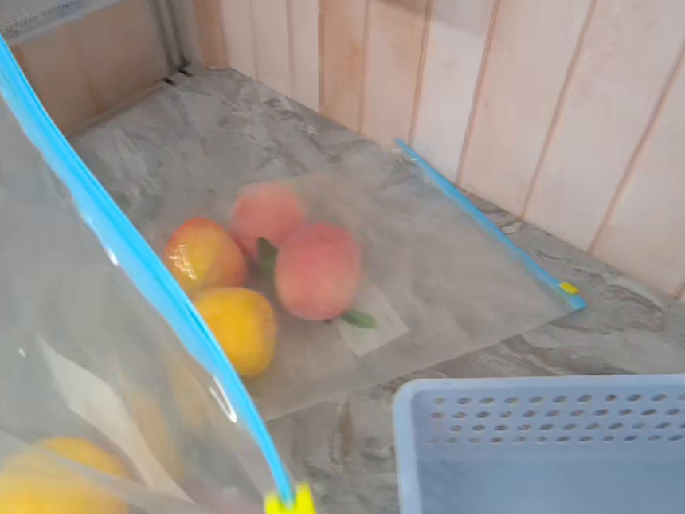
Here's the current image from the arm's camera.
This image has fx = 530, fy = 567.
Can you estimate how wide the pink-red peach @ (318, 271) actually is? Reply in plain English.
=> About 2.8 in across.
